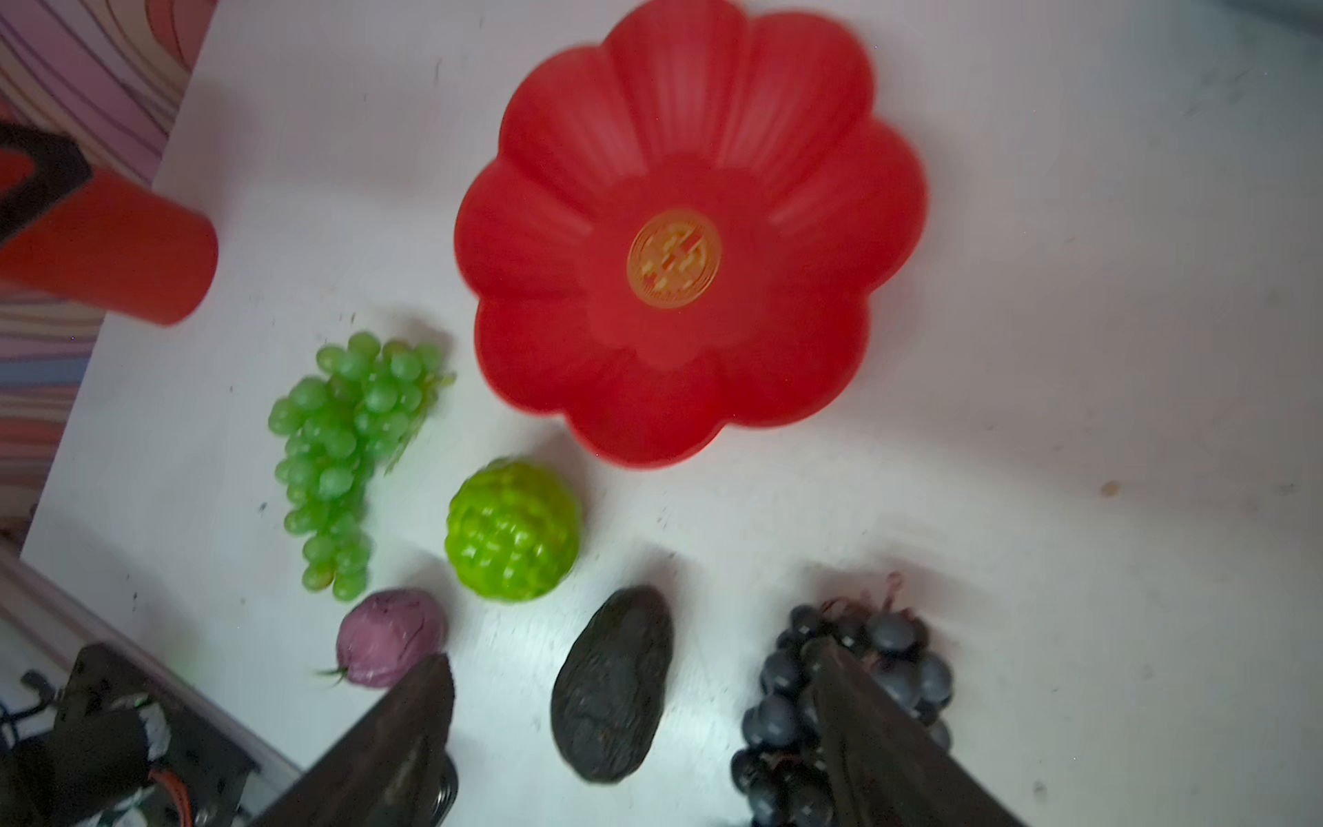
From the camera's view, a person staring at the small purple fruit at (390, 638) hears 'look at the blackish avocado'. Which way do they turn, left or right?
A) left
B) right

B)

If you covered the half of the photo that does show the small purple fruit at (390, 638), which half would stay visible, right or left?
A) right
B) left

A)

